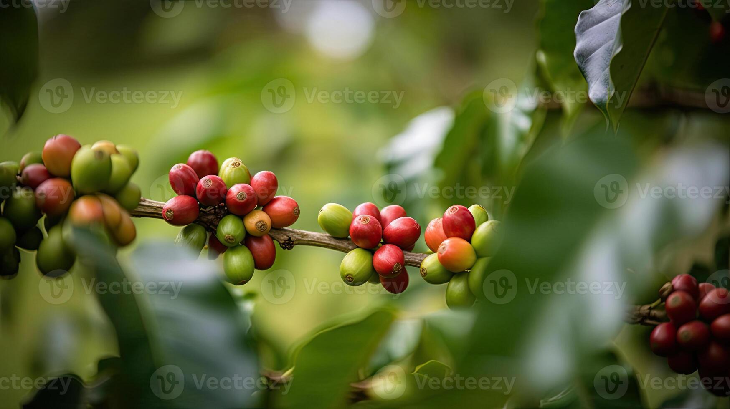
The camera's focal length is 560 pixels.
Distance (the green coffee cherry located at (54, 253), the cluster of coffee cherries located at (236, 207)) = 0.06 metres
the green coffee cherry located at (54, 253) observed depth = 0.19 metres
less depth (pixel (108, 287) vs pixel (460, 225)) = pixel (108, 287)
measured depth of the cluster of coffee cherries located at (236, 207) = 0.20 metres
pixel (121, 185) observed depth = 0.20 metres
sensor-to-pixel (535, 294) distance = 0.18 metres
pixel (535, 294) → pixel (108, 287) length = 0.13 metres
